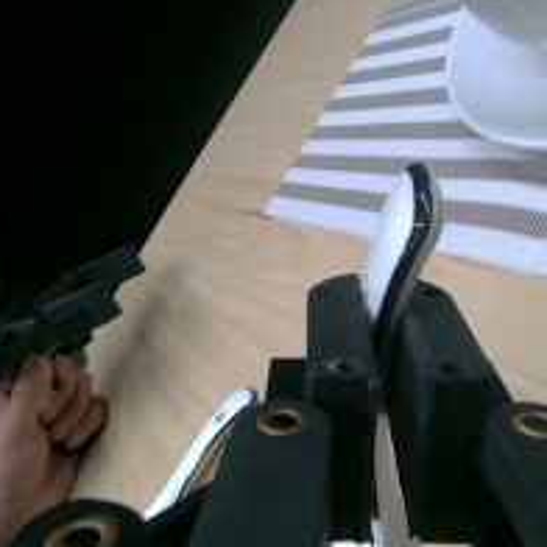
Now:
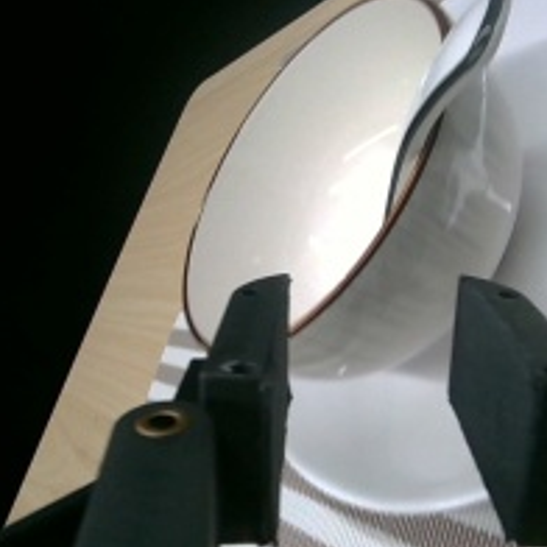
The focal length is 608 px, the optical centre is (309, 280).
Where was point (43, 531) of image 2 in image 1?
on the gripper
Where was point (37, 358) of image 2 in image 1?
[127, 183]
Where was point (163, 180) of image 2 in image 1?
out of view
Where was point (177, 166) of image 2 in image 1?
out of view
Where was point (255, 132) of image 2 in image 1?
out of view
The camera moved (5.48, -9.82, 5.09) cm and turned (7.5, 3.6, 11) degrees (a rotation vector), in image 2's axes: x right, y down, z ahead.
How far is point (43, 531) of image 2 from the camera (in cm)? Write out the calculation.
Same point in image 1: it moves with the camera, so can't triangulate
Depth by eye ≈ 6.3 cm
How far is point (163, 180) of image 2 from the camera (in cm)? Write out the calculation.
Same point in image 1: out of view, so can't triangulate
Depth by eye ≈ 53.1 cm
